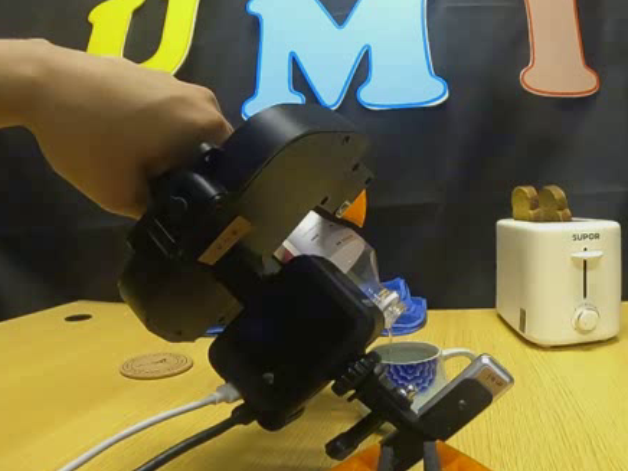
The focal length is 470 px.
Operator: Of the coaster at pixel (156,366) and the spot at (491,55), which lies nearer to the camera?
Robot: coaster at pixel (156,366)
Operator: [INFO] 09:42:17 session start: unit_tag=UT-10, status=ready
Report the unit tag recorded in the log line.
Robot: UT-10
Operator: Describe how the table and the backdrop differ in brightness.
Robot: The table is brightly lit, while the backdrop behind it is very dark.
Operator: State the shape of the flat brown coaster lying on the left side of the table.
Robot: The coaster is round and flat.
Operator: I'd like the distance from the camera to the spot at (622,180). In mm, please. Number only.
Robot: 646
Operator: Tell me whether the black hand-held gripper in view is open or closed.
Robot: Closed around a clear bottle
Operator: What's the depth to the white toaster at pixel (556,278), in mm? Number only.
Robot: 461
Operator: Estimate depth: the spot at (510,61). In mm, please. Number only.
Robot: 675
